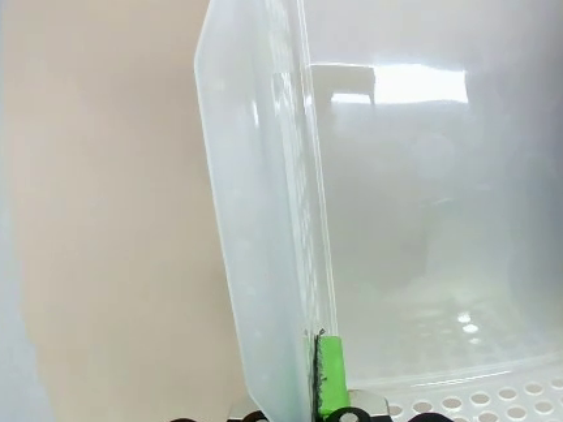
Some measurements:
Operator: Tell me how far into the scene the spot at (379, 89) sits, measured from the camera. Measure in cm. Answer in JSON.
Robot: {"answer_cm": 19.4}
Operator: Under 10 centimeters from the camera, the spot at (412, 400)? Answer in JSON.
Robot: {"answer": false}
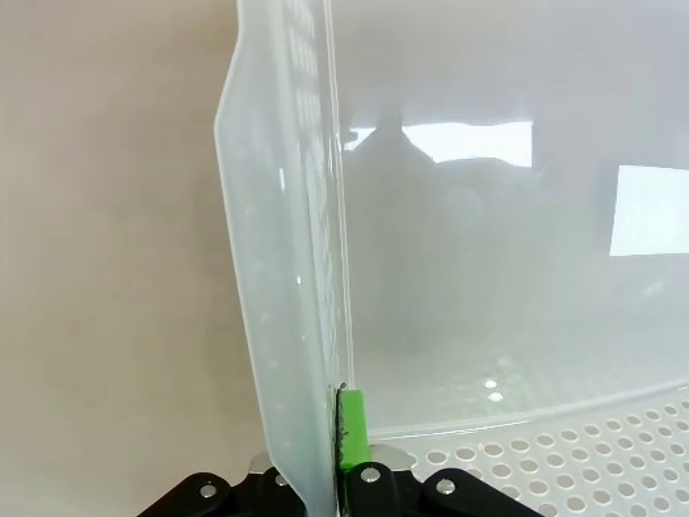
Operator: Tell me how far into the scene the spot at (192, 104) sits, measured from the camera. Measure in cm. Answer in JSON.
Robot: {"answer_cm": 15.8}
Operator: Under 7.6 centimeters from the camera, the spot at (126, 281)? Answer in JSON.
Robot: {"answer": false}
